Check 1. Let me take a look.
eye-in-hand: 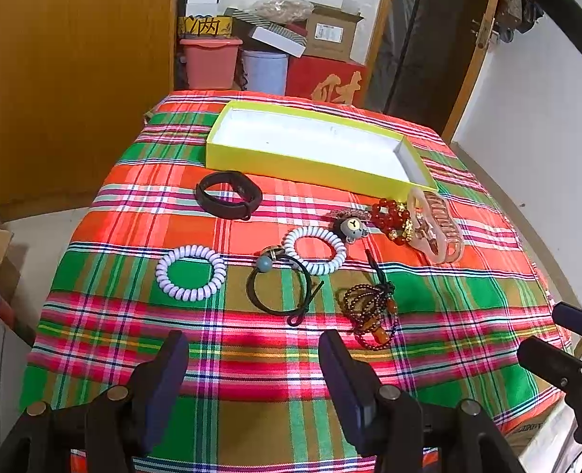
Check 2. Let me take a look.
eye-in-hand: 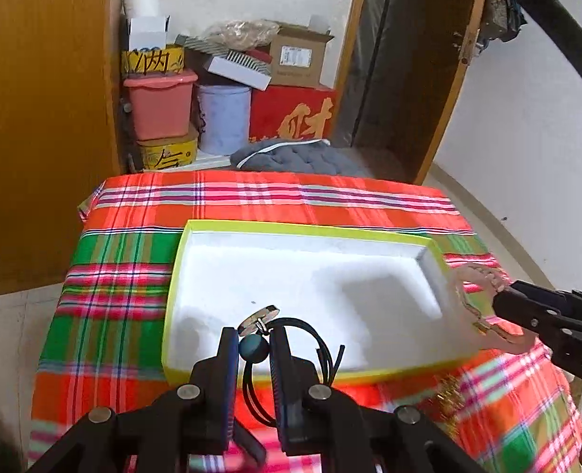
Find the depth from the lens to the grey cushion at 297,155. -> approximately 947 millimeters
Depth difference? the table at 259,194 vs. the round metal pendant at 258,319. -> approximately 243 millimeters
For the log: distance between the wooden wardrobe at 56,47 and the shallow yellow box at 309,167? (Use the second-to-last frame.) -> approximately 785 millimeters
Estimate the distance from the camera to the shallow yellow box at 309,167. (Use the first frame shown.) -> approximately 311 millimeters
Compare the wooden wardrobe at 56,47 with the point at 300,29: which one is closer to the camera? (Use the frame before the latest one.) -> the wooden wardrobe at 56,47
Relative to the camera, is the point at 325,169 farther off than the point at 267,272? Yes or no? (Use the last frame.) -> yes
